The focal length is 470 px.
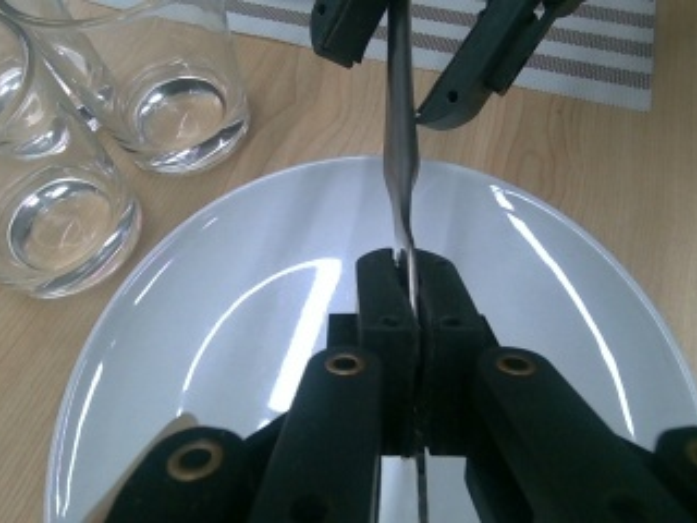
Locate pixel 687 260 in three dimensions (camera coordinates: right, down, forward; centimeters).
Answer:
(13.7, 0.0, 18.9)

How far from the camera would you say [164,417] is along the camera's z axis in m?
0.16

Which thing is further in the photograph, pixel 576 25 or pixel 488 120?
pixel 576 25

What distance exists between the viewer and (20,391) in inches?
7.03

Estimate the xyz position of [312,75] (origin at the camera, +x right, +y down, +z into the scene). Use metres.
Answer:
(-0.019, -0.096, 0.243)

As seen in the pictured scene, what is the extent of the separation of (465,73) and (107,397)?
0.15 meters

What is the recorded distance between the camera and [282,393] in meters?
0.17

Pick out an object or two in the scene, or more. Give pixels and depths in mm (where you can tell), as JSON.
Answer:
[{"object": "thin metal utensil", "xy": [397, 164]}, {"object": "white plate", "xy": [249, 295], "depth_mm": 182}]

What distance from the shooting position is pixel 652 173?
8.19 inches

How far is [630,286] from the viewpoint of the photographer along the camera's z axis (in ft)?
0.52

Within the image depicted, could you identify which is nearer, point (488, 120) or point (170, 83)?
point (170, 83)

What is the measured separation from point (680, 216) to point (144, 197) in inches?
9.24

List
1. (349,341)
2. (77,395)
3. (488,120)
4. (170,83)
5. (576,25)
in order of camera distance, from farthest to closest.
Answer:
(576,25) → (488,120) → (170,83) → (77,395) → (349,341)

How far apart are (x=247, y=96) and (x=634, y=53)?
0.20 m

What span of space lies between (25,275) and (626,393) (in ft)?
0.71

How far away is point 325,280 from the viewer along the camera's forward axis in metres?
0.18

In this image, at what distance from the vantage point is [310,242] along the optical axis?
0.618 feet

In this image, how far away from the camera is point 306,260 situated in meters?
0.19
